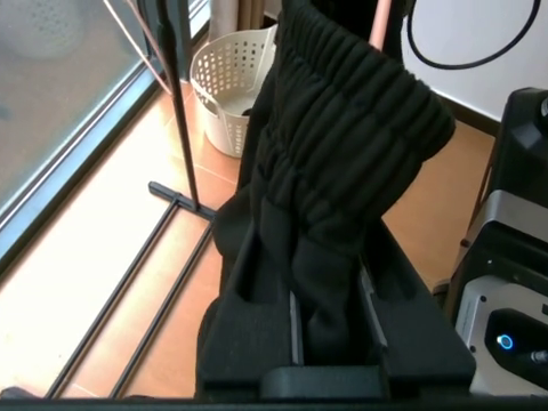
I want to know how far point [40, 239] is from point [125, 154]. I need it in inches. 17.4 in
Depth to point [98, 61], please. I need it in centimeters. 140.3 cm
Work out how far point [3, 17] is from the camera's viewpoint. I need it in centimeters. 98.8 cm
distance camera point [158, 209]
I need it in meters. 1.437 m
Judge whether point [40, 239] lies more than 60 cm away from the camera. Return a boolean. True
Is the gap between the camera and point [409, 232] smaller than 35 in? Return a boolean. False
